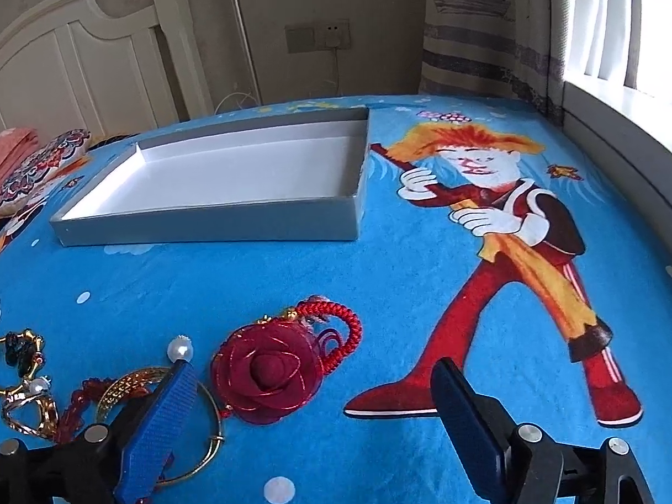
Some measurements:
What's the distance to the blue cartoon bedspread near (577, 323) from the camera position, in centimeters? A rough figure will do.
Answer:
Its depth is about 14 cm.
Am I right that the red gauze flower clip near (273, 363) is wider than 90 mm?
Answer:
no
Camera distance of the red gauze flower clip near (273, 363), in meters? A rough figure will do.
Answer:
Around 0.13 m.
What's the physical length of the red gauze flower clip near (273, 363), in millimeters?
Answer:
Best guess, 69 mm.
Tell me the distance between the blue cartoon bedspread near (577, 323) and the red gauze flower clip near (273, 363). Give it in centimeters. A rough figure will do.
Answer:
They're about 16 cm apart.
